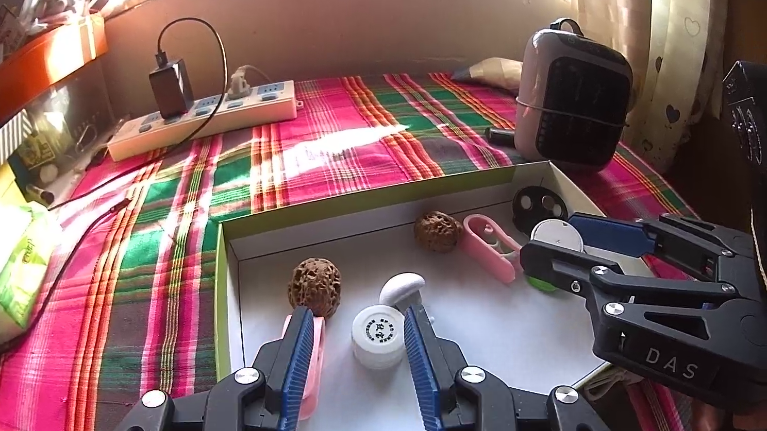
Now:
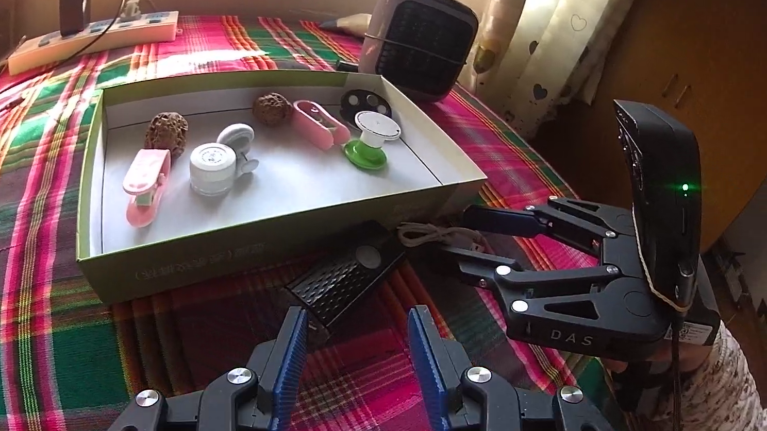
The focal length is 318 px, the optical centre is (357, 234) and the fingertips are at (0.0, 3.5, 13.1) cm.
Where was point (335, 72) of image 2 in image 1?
[496, 158]
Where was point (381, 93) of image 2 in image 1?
[552, 187]
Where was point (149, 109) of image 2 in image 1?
[286, 240]
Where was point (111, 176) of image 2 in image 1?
[252, 334]
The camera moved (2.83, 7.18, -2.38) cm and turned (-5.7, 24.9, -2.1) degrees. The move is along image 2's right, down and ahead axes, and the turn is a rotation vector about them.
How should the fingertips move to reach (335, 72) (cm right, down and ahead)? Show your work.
Same point in image 1: (496, 158)
Lens distortion: too large to triangulate
Estimated depth ~ 24.6 cm
Right of the camera ~ -1.8 cm
Down from the camera ~ -13.8 cm
Offset = (right, down, depth) - fingertips = (-1.8, -13.8, 24.6) - (0.0, 3.5, 13.1) = (-1.8, -17.3, 11.5) cm
Is that point where the fingertips would close? no
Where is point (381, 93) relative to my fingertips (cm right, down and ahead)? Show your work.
Same point in image 1: (552, 187)
Lens distortion: too large to triangulate
Estimated depth ~ 27.7 cm
Right of the camera ~ 2.2 cm
Down from the camera ~ -13.1 cm
Offset = (right, down, depth) - fingertips = (2.2, -13.1, 27.7) - (0.0, 3.5, 13.1) = (2.2, -16.6, 14.6) cm
Is that point where the fingertips would close? no
